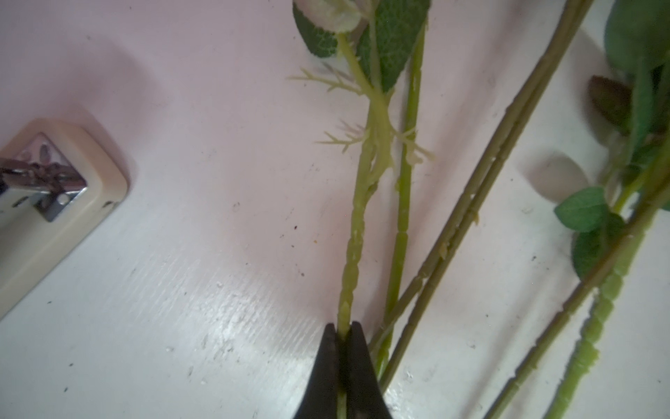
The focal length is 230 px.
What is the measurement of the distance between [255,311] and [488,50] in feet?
0.508

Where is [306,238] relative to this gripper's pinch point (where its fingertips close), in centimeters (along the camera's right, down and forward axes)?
(-1.4, -3.7, 1.2)

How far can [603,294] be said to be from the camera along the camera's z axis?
10.8 cm

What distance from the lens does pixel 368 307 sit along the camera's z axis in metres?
0.108

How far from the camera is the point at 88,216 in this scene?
0.310 ft

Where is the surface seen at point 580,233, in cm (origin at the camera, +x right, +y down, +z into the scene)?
(11.2, 1.2, 10.7)

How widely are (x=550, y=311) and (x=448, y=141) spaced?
9.0cm

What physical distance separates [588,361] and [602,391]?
17 millimetres

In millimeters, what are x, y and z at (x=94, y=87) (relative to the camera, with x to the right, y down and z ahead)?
(-106, -48, 102)

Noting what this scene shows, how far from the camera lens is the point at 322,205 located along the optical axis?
0.107 metres

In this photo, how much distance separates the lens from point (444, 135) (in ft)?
0.352

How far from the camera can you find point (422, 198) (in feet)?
0.355

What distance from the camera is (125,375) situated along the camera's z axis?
105 millimetres

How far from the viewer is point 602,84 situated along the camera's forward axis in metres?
0.105

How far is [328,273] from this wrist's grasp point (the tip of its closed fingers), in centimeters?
2.5

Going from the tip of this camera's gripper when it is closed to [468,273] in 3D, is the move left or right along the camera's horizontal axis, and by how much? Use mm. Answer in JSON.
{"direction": "right", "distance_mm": 62}

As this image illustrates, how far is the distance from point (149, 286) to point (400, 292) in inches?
4.46

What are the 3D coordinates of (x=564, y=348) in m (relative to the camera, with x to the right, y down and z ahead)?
(0.109, 0.064, 0.112)

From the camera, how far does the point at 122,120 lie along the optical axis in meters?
0.103

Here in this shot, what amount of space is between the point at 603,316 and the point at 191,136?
206 mm

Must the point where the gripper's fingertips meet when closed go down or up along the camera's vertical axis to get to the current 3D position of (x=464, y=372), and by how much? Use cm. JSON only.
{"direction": "down", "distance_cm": 2.3}

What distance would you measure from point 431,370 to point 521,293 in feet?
0.179
